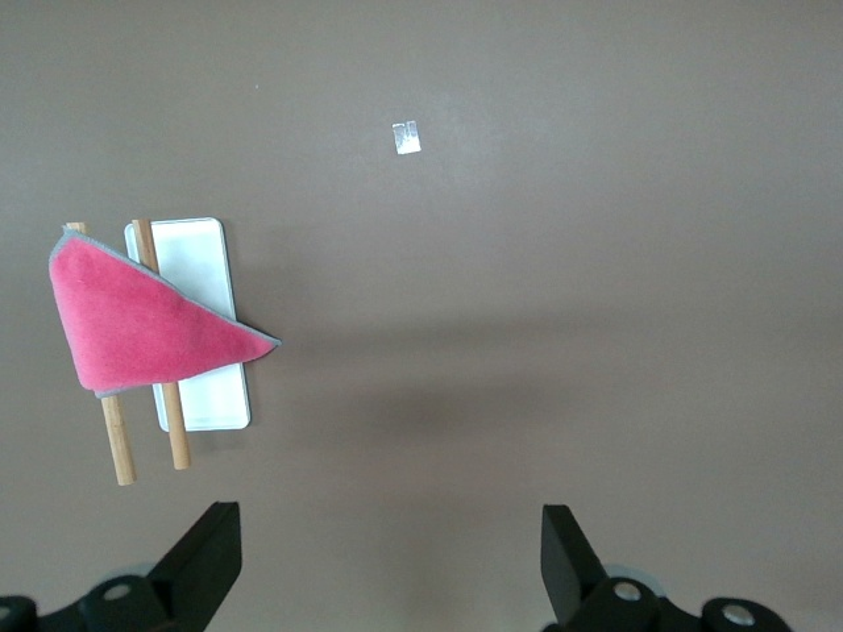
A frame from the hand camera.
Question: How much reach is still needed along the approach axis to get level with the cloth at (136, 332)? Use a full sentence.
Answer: In the gripper's forward direction, the gap from the tips to the cloth at (136, 332) measures 28.8 centimeters.

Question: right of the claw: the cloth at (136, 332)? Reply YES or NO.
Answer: NO

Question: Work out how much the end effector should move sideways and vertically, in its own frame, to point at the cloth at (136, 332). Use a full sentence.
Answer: The sideways and vertical offset from the gripper's axis to the cloth at (136, 332) is 24.6 centimeters to the left and 2.8 centimeters up.

